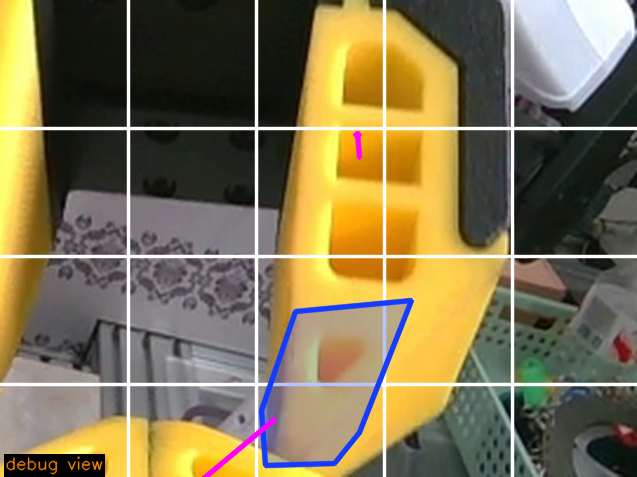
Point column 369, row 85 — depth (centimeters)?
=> 13.4 centimeters
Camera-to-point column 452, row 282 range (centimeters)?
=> 11.8 centimeters
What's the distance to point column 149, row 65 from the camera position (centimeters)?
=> 16.3 centimeters
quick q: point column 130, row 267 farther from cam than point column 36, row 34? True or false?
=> True
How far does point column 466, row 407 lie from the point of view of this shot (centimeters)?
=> 90.7 centimeters
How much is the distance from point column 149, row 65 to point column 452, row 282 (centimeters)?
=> 7.4 centimeters
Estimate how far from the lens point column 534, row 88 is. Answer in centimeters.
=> 41.6 centimeters
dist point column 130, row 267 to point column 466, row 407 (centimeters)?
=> 33.5 centimeters
